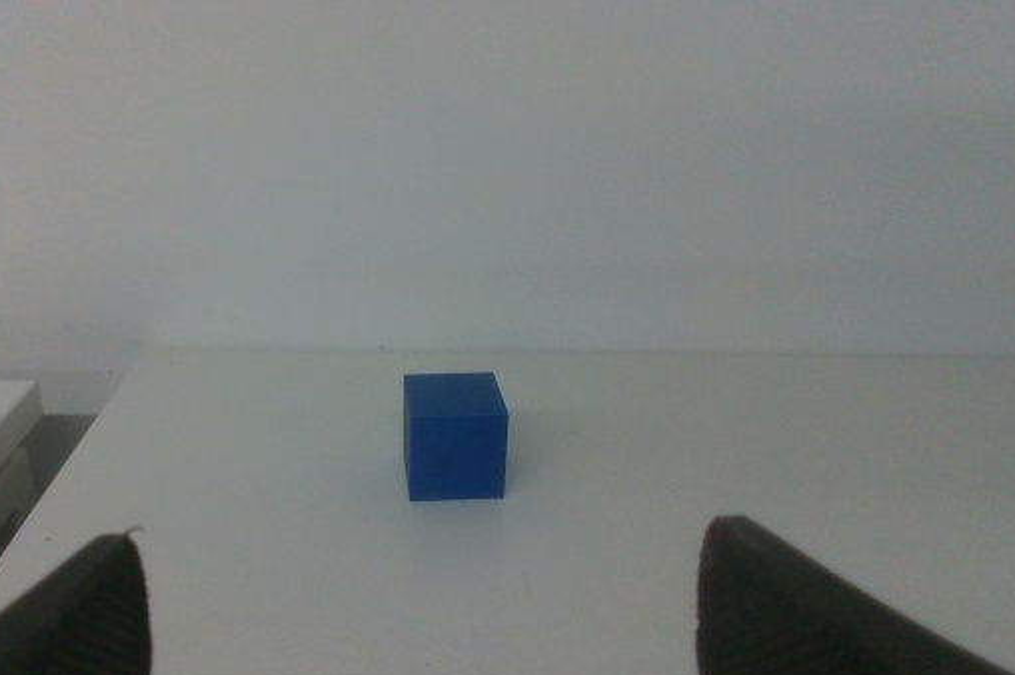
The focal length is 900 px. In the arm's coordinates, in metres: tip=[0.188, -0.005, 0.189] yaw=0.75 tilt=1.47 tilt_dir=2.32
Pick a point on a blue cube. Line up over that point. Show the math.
Blue cube: at (454, 402)
Where the gripper would land: below the image
Offset right in the image ~ 0.032 m
Offset up in the image ~ 0.303 m
Image right, in the arm's axes = (cos(yaw), sin(yaw)) = (cos(0.75), sin(0.75)) = (0.732, 0.682)
Image up, in the arm's axes = (-sin(yaw), cos(yaw)) = (-0.682, 0.732)
Move = offset right * image right + offset up * image up = 0.032 * (0.732, 0.682) + 0.303 * (-0.682, 0.732) = (-0.183, 0.244) m
Target = tip + move = (0.188, -0.005) + (-0.183, 0.244) = (0.005, 0.239) m
Distance to move = sqrt((-0.183)**2 + 0.244**2) = 0.305 m
Lined up to begin with (within 0.02 m)? 0.305 >= 0.02, so no
